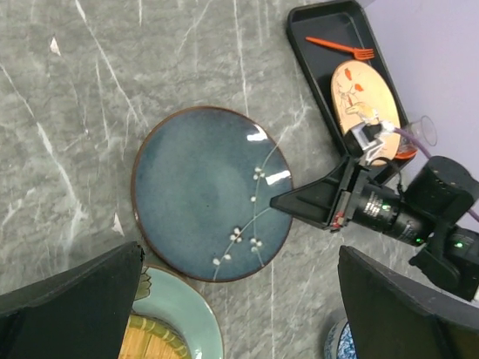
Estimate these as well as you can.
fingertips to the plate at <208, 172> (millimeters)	293
